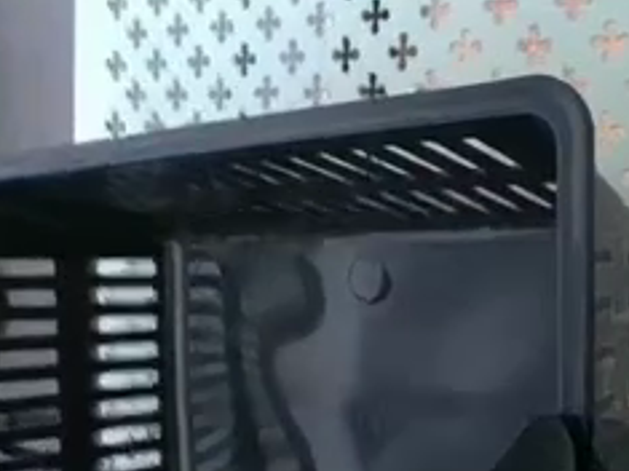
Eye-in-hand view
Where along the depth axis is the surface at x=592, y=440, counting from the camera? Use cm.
9.3 cm

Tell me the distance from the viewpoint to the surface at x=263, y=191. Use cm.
17.5 cm

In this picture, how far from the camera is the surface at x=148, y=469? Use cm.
22.3 cm

